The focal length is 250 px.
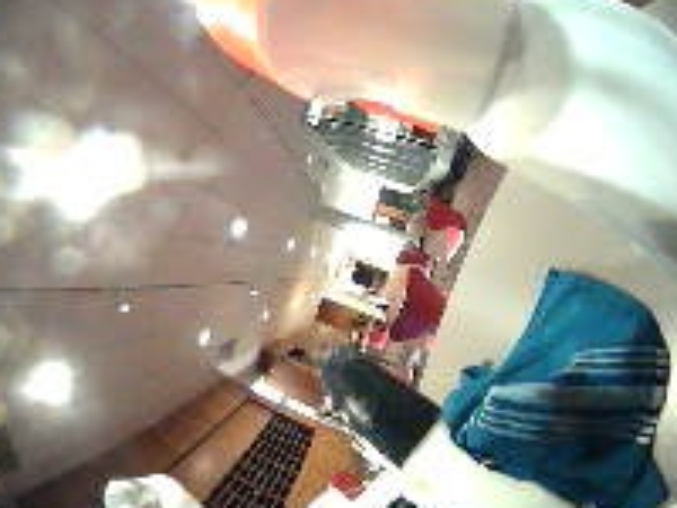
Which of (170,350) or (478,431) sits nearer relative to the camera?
(478,431)

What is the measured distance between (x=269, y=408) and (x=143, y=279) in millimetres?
3028

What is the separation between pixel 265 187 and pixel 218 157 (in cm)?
95.7

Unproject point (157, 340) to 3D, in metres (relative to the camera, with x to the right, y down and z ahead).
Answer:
(-1.918, 0.929, 2.260)

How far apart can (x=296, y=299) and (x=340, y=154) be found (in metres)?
3.11

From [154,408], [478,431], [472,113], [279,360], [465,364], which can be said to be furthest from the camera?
[279,360]

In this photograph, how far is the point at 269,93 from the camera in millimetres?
2609

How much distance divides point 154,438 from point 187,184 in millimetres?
3107

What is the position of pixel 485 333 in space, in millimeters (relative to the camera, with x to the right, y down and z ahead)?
(268, 144, 416)

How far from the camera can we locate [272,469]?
2.69 m

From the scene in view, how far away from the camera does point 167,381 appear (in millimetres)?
2521

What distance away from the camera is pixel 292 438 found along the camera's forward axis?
3339 mm

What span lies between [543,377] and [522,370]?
0.085 ft

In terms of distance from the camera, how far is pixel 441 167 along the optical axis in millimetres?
3805

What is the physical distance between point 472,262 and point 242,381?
4.83 meters

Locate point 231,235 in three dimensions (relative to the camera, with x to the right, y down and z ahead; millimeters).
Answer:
(-1287, -225, 2934)

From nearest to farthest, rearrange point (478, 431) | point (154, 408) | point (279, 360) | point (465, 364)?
point (478, 431) < point (465, 364) < point (154, 408) < point (279, 360)

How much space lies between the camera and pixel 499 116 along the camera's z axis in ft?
0.12

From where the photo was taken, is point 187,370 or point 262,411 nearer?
point 187,370

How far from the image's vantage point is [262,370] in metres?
4.88

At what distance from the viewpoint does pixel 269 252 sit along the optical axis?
151.26 inches

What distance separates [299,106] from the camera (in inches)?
128.54

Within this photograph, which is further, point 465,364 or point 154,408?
point 154,408
